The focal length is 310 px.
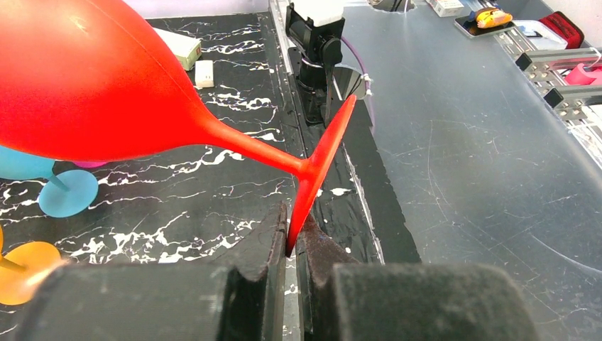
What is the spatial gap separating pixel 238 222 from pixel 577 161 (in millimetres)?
596

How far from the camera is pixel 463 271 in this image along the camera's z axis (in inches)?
1.29

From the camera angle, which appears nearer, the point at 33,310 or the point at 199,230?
the point at 33,310

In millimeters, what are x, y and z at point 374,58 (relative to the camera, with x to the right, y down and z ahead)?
(164, -239, 636)

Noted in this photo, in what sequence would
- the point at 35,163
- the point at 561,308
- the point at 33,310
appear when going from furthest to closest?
the point at 561,308 > the point at 35,163 > the point at 33,310

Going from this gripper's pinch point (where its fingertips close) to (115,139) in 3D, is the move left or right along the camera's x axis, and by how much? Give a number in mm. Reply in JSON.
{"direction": "left", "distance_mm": 66}

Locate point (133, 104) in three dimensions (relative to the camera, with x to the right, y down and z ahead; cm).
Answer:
(-5.8, -2.4, 10.9)

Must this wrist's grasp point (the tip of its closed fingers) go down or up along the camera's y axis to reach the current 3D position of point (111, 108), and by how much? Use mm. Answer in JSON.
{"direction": "up", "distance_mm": 40}

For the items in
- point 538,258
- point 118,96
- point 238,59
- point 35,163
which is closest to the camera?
point 118,96

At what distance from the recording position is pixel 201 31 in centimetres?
63.6

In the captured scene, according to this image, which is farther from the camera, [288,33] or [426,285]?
[288,33]

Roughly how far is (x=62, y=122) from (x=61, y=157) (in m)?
0.019

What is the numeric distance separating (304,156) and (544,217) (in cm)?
38.5

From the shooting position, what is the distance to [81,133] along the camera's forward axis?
0.358 ft

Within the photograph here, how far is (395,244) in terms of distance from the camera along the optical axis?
424mm

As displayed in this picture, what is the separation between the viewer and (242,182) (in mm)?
457

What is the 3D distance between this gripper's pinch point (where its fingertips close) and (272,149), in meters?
0.034

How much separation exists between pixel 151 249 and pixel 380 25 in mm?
655

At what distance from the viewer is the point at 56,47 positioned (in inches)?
3.69

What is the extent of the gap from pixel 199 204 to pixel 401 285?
1.405 ft

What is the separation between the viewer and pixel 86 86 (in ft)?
0.329

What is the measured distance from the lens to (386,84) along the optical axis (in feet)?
1.957

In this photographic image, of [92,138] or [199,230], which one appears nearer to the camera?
[92,138]

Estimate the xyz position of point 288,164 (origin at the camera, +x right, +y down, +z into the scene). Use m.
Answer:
(-0.003, -0.004, 0.131)

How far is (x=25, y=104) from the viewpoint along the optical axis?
0.324ft

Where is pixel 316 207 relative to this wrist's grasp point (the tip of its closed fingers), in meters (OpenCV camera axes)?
(0.034, 0.031, 0.300)

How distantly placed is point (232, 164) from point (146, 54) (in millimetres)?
371
